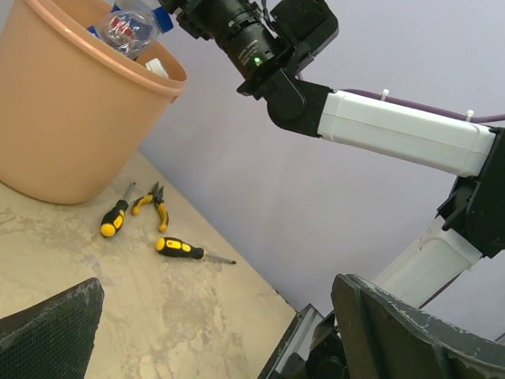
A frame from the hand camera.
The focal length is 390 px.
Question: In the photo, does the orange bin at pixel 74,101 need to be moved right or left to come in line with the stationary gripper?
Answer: right

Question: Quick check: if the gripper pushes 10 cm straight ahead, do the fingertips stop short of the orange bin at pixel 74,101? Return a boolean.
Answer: true

